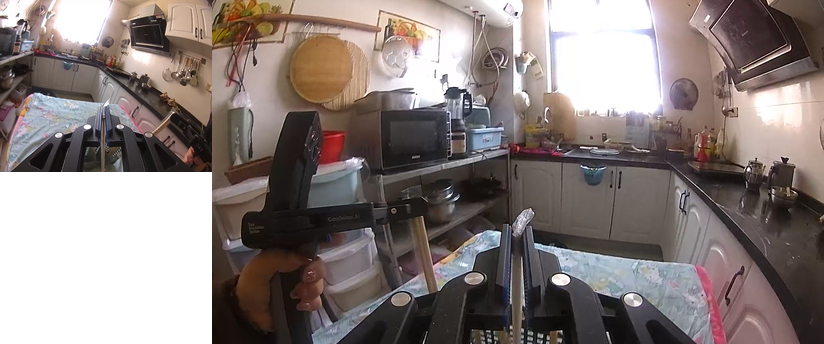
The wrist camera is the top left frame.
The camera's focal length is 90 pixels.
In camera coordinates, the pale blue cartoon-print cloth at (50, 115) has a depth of 0.442 m.
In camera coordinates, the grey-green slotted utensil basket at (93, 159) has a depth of 0.223 m.
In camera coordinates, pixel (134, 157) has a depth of 0.042 m.
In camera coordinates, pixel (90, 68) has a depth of 1.671 m.
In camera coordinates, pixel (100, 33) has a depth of 2.013 m.
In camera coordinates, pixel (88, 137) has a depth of 0.067 m.
